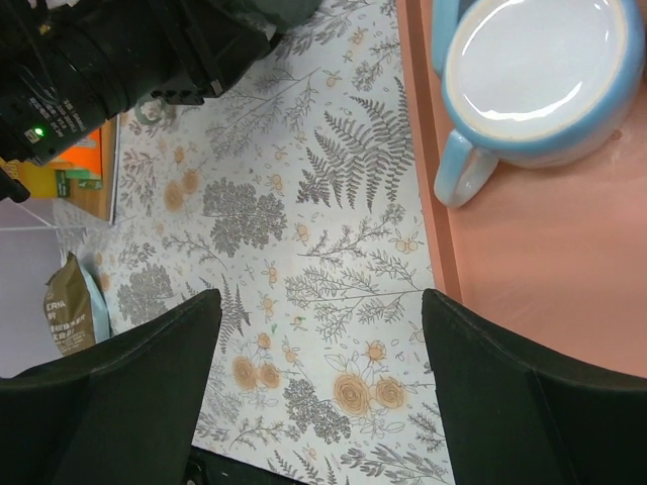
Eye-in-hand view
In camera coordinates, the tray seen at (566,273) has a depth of 10 in.
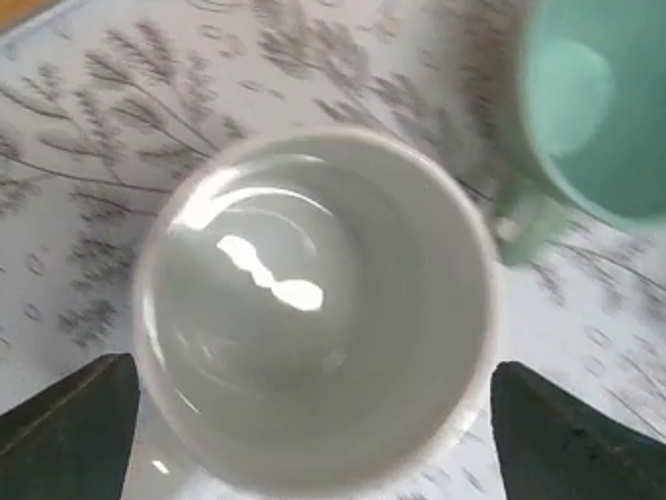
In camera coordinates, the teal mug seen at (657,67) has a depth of 11 in.
